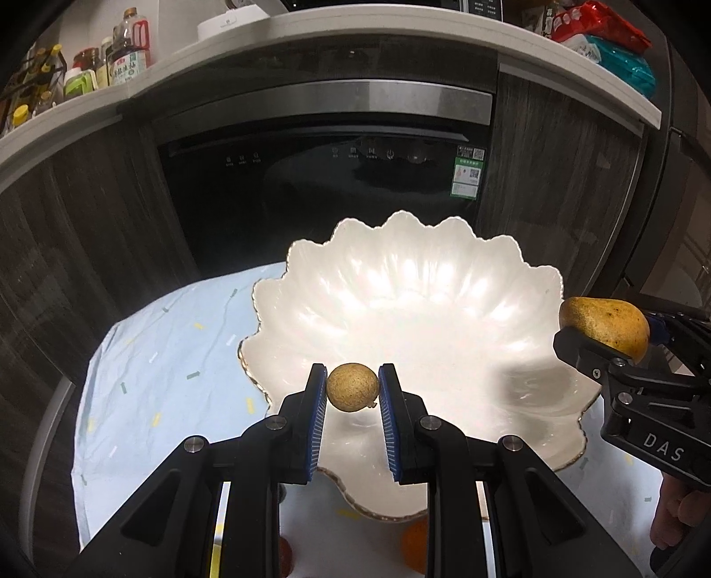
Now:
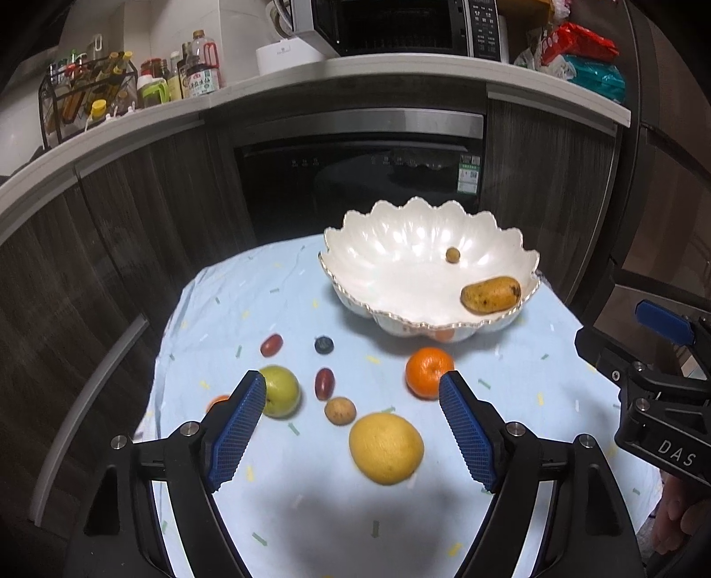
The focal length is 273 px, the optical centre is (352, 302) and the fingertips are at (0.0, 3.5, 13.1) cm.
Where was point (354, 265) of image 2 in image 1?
[308, 336]
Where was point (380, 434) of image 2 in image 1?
out of view
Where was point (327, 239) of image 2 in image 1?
[256, 303]
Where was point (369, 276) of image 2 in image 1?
[333, 351]
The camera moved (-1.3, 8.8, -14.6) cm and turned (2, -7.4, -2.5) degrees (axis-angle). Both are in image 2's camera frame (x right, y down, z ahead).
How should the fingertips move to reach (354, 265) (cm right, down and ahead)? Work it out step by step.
Match in image 1: (308, 336)
Lens distortion: small
Without the rotation = (308, 336) rotated by (-2, 7.4, 2.5) degrees = (342, 344)
Shift in y = 344 − 265 = 79 px
Pixels from centre = 344 − 302 = 42 px
Depth = (focal length × move down − pixels from centre × move ahead) / shift = (273 × 8.8 − 42 × (-14.6)) / 79 = (2402.4 − (-613.2)) / 79 = 3015.6 / 79 = 38.2 cm
Right of the camera = (x − centre x) × depth / focal length = (354 − 352) × 38.2 / 273 = 0.3 cm
Down from the camera = (y − centre y) × depth / focal length = (265 − 302) × 38.2 / 273 = -5.2 cm
Offset = (right, down, depth) − fingertips = (0.3, -5.2, 38.2) − (0.0, 3.5, 13.1) = (0.3, -8.7, 25.1) cm
Would the fingertips close on that exact spot? no
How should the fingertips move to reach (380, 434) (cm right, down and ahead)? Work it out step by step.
Match in image 1: out of view, so can't triangulate
Estimated depth ≈ 17.7 cm
Right of the camera ≈ 2.0 cm
Down from the camera ≈ 9.3 cm
Offset = (right, down, depth) − fingertips = (2.0, 9.3, 17.7) − (0.0, 3.5, 13.1) = (2.0, 5.8, 4.6) cm
Would the fingertips close on that exact spot? no
